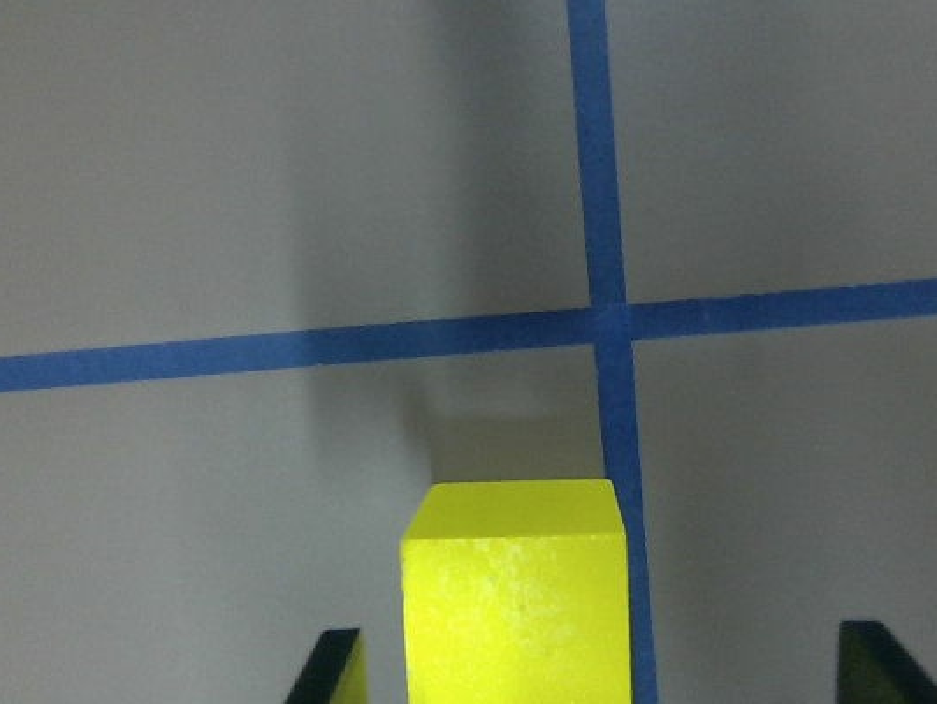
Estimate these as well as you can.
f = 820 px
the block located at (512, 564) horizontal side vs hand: left
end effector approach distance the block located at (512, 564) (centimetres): 1.8
